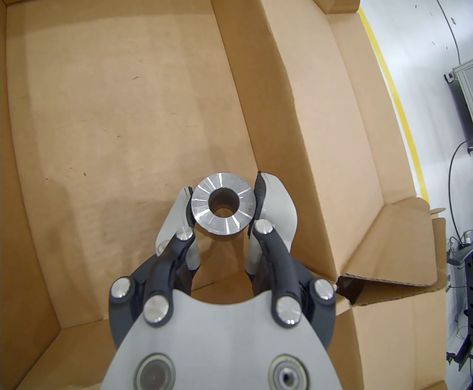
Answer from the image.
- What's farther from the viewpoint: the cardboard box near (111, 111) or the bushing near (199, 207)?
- The cardboard box.
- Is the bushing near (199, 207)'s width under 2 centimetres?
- No.
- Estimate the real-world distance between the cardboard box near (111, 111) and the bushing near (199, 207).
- 12.4 centimetres.
